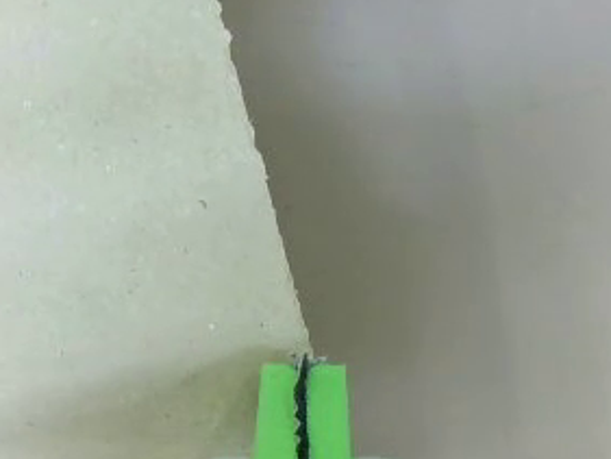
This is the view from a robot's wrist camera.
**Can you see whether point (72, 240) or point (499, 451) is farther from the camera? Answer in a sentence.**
That would be point (499, 451).

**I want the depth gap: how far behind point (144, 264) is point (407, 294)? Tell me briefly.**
Estimated 0.103 meters.

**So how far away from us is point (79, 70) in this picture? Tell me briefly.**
Looks like 0.122 meters.

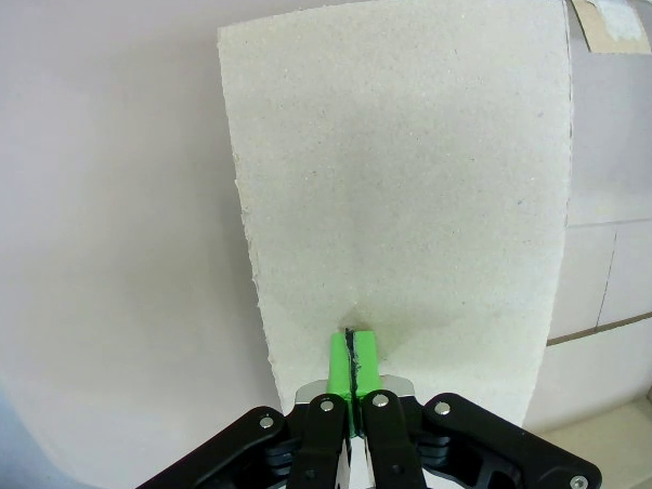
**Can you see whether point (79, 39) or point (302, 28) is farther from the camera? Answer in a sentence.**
That would be point (79, 39).

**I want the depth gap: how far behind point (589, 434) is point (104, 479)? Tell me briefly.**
Estimated 0.068 meters.

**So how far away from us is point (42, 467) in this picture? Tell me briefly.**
Looks like 0.374 meters.

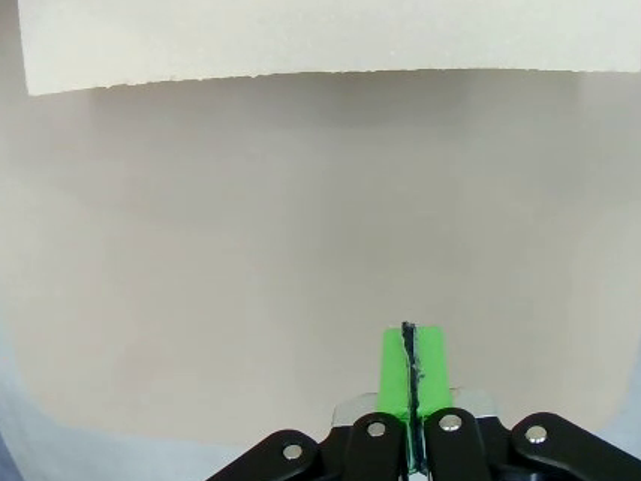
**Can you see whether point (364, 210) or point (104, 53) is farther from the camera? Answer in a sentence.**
That would be point (364, 210).

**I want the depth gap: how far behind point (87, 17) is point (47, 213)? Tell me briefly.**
Estimated 0.175 meters.

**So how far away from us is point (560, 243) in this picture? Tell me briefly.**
Looks like 0.395 meters.

